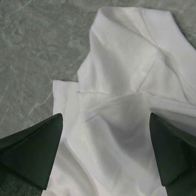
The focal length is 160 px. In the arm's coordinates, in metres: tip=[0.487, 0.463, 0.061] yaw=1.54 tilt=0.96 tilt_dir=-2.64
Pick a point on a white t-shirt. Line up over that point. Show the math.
White t-shirt: at (132, 81)
Going straight down, the gripper lands at: (116, 114)
Gap right in the image ≈ 0.013 m
Gap up in the image ≈ 0.032 m
Image right, in the arm's axes = (cos(yaw), sin(yaw)) = (cos(1.54), sin(1.54)) = (0.031, 1.000)
Image up, in the arm's axes = (-sin(yaw), cos(yaw)) = (-1.000, 0.031)
Move = gap right · image right + gap up · image up = 0.013 · (0.031, 1.000) + 0.032 · (-1.000, 0.031) = (-0.032, 0.014) m
Target = tip + move = (0.487, 0.463) + (-0.032, 0.014) = (0.455, 0.477) m
Distance to move = √((-0.032)² + 0.014²) = 0.035 m
Lined up to begin with (within 0.02 m)? 0.035 ≥ 0.02, so no
